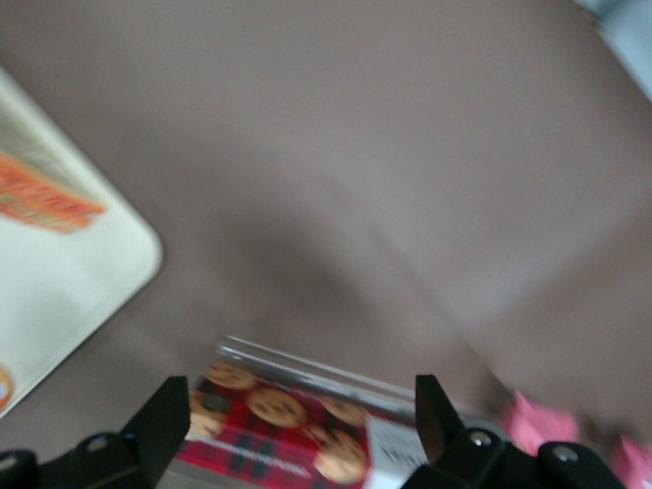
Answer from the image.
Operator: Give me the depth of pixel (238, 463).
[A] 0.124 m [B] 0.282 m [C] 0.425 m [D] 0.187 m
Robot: [B]
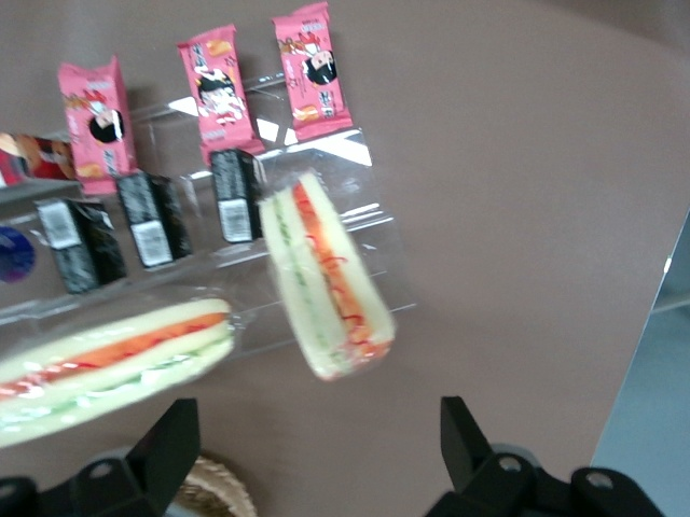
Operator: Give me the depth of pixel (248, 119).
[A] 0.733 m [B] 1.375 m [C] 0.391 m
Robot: [C]
